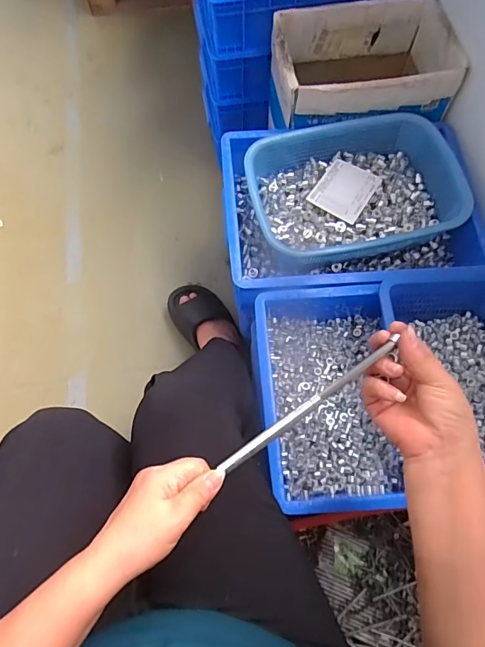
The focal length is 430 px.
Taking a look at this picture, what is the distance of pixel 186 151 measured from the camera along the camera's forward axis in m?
1.19

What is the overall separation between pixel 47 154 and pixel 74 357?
58.7 cm

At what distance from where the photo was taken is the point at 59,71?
48.75 inches

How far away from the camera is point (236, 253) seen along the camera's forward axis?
66.3 centimetres

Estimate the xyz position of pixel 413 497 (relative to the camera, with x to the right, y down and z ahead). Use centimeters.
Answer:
(14.7, 15.0, 37.1)

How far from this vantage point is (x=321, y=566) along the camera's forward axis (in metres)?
0.68

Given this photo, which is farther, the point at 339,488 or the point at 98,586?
the point at 339,488

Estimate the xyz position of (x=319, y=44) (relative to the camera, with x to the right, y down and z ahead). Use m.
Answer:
(0.148, -0.536, 0.827)

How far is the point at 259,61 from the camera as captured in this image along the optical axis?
864 millimetres

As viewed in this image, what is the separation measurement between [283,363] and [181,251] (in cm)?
47.4

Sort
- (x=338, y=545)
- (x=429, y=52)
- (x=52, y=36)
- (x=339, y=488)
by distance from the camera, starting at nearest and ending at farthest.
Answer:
(x=339, y=488)
(x=338, y=545)
(x=429, y=52)
(x=52, y=36)

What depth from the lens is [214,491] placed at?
1.271ft

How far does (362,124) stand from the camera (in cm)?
77.0

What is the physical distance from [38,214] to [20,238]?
0.07 metres

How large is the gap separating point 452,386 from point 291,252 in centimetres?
37.3

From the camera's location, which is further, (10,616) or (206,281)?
(206,281)

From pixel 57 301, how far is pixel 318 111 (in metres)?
0.68

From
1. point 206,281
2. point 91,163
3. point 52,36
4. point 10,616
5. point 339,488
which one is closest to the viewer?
point 10,616

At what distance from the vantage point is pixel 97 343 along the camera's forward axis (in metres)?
0.93

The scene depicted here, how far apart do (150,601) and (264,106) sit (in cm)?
92.8

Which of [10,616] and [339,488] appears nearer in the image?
[10,616]

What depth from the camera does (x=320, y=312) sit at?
2.354 ft

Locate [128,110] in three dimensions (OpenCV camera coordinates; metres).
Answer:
(-0.324, -0.606, 1.224)
